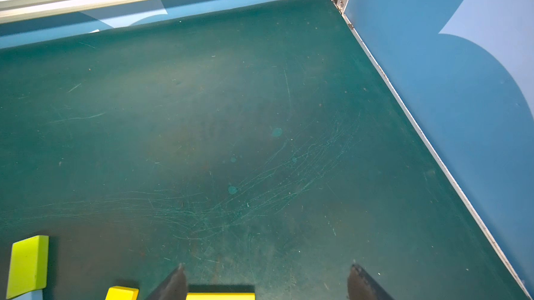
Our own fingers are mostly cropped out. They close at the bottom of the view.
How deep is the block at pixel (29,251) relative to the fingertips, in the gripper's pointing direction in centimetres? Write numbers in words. Twelve centimetres
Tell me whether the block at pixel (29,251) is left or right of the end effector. Left
